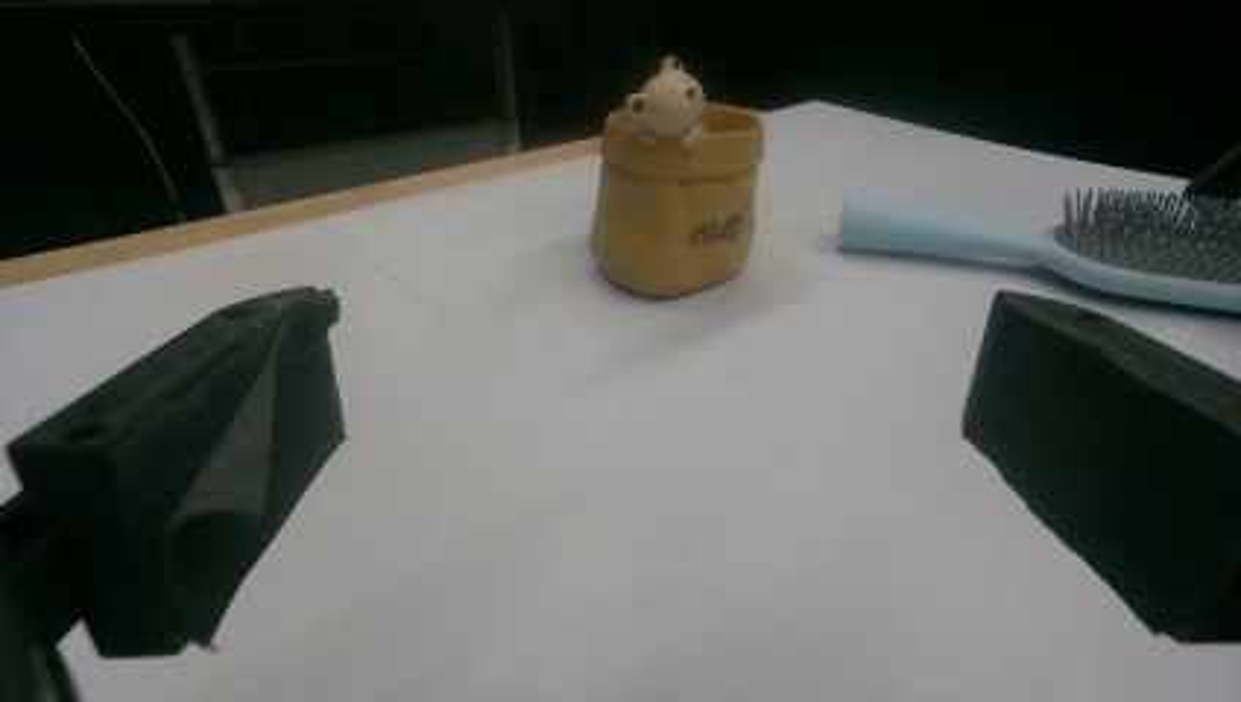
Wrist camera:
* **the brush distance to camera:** 32.8 centimeters
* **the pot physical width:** 7.3 centimeters
